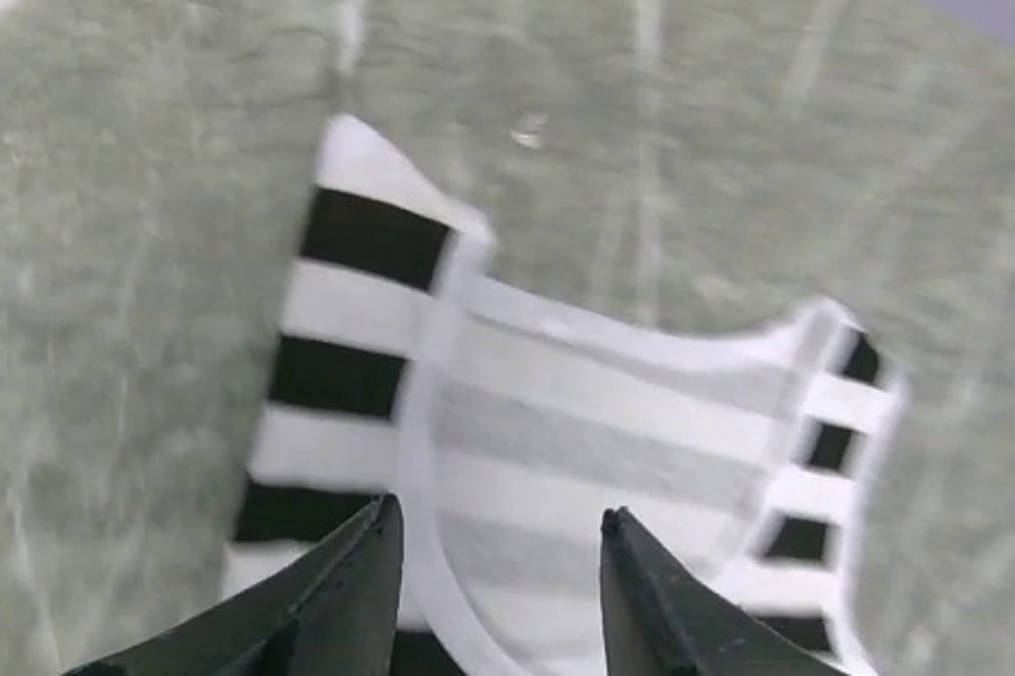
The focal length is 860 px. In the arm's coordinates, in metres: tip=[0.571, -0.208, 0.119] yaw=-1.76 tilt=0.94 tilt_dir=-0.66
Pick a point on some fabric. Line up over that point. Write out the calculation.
Fabric: at (516, 413)
Where the gripper would land: (318, 460)
Offset right in the picture ≈ 0.062 m
Offset up in the picture ≈ 0.012 m
Picture right, in the arm's axes = (cos(yaw), sin(yaw)) = (cos(-1.76), sin(-1.76)) = (-0.188, -0.982)
Picture up, in the arm's axes = (-sin(yaw), cos(yaw)) = (0.982, -0.188)
Move = offset right × picture right + offset up × picture up = 0.062 × (-0.188, -0.982) + 0.012 × (0.982, -0.188) = (0.000, -0.063) m
Goal = tip + move = (0.571, -0.208) + (0.000, -0.063) = (0.571, -0.271) m
Distance to move = √(0.000² + (-0.063)²) = 0.063 m
Lined up before the move (within 0.02 m)? 0.063 ≥ 0.02, so no
